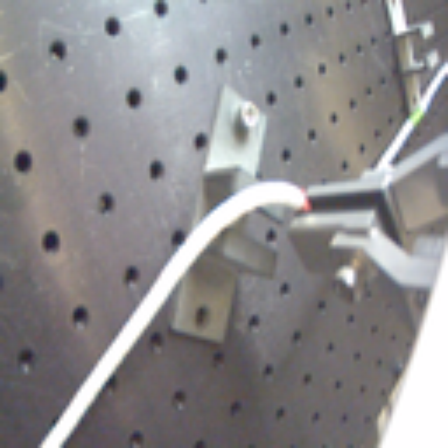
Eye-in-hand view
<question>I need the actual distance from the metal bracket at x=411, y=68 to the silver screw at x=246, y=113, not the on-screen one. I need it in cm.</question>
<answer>Close to 18.5 cm.</answer>
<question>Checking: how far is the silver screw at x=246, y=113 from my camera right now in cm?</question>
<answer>I'd estimate 17.4 cm.</answer>
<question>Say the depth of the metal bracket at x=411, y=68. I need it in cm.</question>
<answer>27.2 cm or so.</answer>
